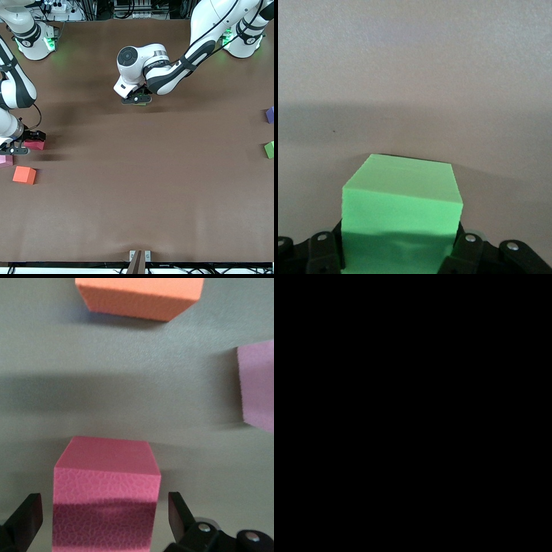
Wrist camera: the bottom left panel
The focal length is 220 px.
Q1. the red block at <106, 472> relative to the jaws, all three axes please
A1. 0.003 m to the right; 0.033 m up; 0.039 m back

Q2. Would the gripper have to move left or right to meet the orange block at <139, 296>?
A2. right

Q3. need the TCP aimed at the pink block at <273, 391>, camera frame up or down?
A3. up

